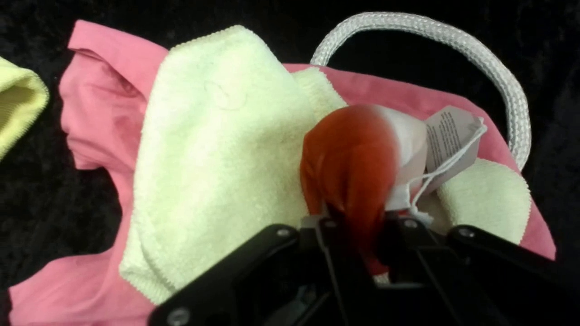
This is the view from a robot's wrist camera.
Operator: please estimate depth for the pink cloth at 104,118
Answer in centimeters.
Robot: 21.8 centimeters from the camera.
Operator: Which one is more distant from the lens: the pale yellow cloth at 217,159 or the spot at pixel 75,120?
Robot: It would be the spot at pixel 75,120.
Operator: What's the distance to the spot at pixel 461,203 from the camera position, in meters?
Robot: Somewhere near 0.185 meters.
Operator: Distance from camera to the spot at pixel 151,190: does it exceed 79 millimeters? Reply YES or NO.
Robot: YES
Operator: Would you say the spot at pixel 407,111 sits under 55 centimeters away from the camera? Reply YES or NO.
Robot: YES
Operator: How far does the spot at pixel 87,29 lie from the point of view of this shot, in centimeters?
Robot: Around 24.3 centimeters.
